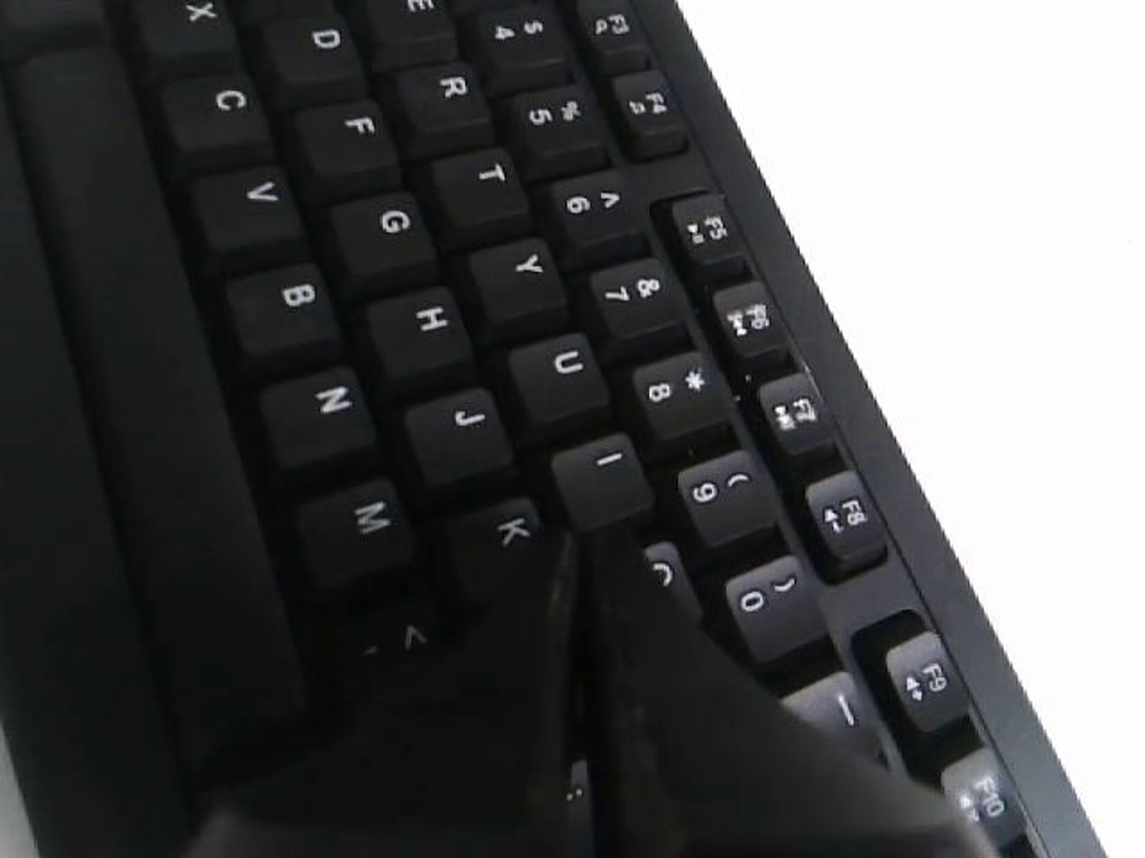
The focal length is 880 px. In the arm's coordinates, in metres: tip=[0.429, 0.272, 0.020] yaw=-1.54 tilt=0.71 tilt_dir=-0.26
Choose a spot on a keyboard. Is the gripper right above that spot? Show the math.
Keyboard: at (390, 286)
Where the gripper would land: (557, 644)
Gap right in the picture ≈ -0.029 m
Gap up in the picture ≈ 0.057 m
Picture right, in the arm's axes = (cos(yaw), sin(yaw)) = (cos(-1.54), sin(-1.54)) = (0.031, -1.000)
Picture up, in the arm's axes = (-sin(yaw), cos(yaw)) = (1.000, 0.031)
Move = gap right * picture right + gap up * picture up = -0.029 * (0.031, -1.000) + 0.057 * (1.000, 0.031) = (0.056, 0.031) m
Goal = tip + move = (0.429, 0.272) + (0.056, 0.031) = (0.485, 0.303) m
Length of the move = sqrt(0.056^2 + 0.031^2) = 0.064 m
Lined up (within 0.02 m)? 0.064 >= 0.02, so no
